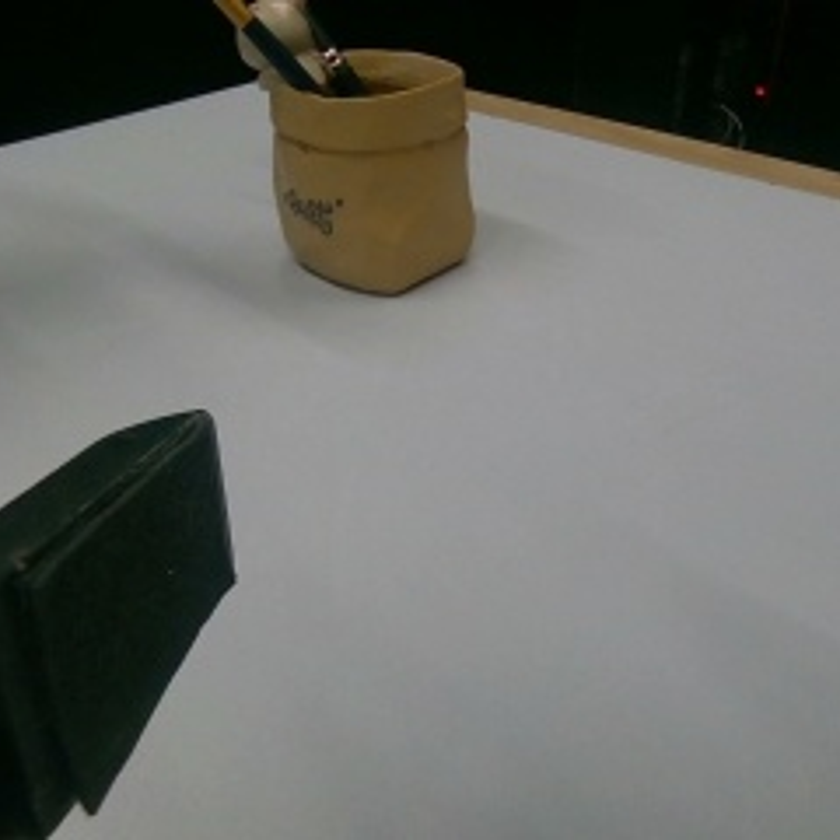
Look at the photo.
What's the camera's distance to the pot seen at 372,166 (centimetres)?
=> 28
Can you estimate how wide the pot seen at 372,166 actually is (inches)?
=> 3
